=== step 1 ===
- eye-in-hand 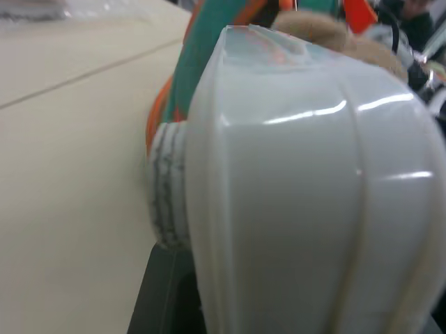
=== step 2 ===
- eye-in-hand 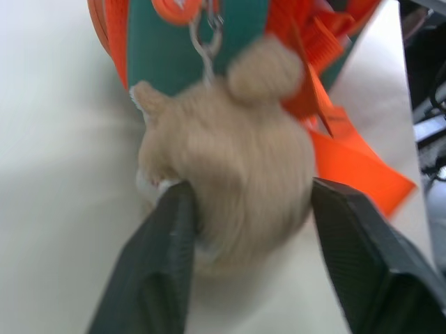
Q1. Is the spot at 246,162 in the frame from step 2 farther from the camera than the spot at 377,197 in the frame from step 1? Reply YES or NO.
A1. YES

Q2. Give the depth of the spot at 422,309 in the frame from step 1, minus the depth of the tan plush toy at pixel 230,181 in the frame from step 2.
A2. -24 mm

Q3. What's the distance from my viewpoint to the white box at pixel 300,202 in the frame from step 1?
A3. 55 mm

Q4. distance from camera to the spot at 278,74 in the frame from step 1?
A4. 73 mm

